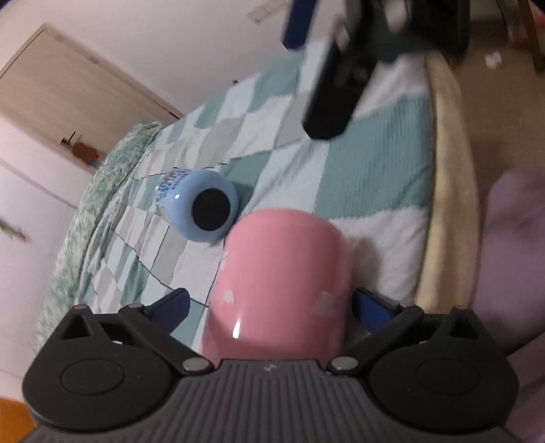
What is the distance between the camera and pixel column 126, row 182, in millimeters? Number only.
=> 805
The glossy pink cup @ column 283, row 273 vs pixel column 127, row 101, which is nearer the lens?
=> glossy pink cup @ column 283, row 273
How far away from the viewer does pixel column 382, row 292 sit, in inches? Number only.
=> 5.1
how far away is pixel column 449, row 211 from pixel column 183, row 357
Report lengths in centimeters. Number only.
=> 14.9
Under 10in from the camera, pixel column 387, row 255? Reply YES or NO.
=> YES
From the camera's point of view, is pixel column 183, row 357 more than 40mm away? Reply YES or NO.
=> YES
